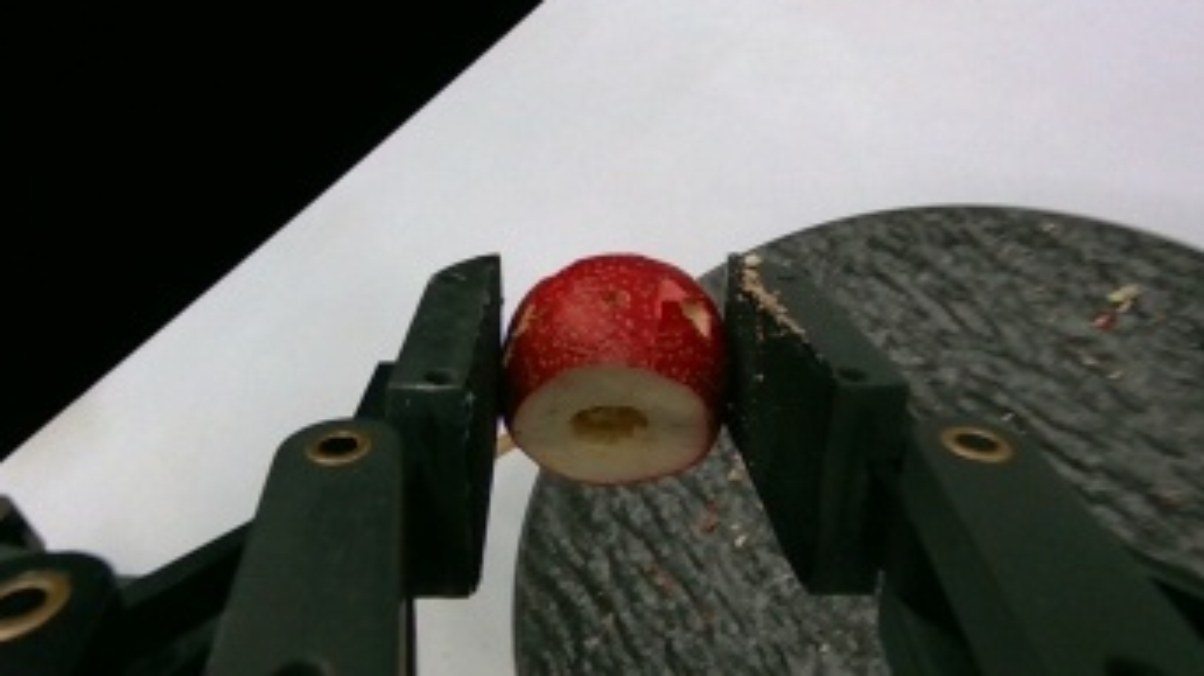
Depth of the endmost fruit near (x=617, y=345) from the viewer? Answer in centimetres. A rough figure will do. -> 9 cm
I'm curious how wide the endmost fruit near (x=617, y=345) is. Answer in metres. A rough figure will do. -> 0.03 m
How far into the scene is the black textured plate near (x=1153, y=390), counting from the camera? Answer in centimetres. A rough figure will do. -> 18 cm
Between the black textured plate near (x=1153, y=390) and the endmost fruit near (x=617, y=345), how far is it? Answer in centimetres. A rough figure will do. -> 16 cm
